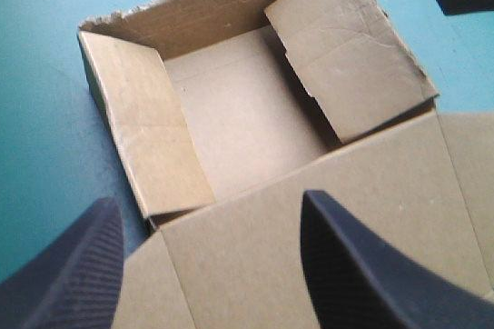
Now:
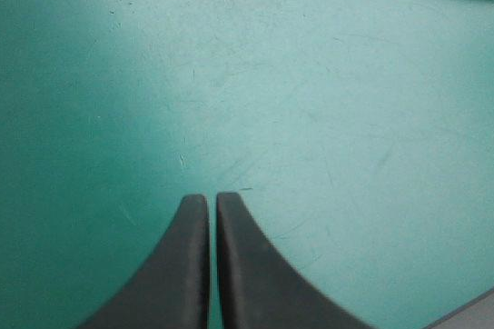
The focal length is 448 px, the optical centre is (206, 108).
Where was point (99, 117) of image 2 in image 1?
out of view
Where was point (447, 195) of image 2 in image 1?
out of view
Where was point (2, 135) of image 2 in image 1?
out of view
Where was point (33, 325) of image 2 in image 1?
out of view
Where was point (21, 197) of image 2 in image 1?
out of view
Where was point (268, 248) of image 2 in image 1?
on the gripper
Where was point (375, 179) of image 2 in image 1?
out of view
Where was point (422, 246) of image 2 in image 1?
out of view
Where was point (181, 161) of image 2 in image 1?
out of view
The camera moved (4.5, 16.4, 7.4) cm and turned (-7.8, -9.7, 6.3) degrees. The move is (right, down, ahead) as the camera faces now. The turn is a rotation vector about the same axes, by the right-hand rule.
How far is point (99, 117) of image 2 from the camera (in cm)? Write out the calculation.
In image 1: out of view, so can't triangulate
Depth by eye ≈ 34.5 cm
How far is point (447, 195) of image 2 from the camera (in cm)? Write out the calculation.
In image 1: out of view, so can't triangulate
Depth by eye ≈ 30.7 cm
